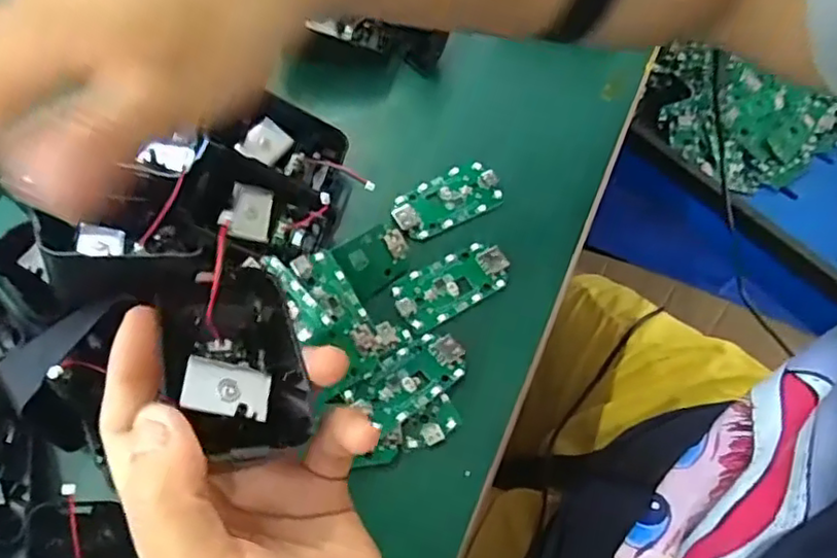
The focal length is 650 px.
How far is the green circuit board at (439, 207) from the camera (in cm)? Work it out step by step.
Edge pixels: (394, 228), (497, 176)
Actual span ~ 6.4 cm
Apparent span = sqrt((497 - 394)**2 + (228 - 176)**2) = 115 px
Distance = focal length * actual span / apparent span = 650 * 6.4 / 115 = 36.2 cm
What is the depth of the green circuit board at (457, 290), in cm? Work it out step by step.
Edge pixels: (396, 316), (505, 254)
Actual span ~ 6.7 cm
Apparent span = sqrt((505 - 396)**2 + (316 - 254)**2) = 125 px
Distance = focal length * actual span / apparent span = 650 * 6.7 / 125 = 34.8 cm
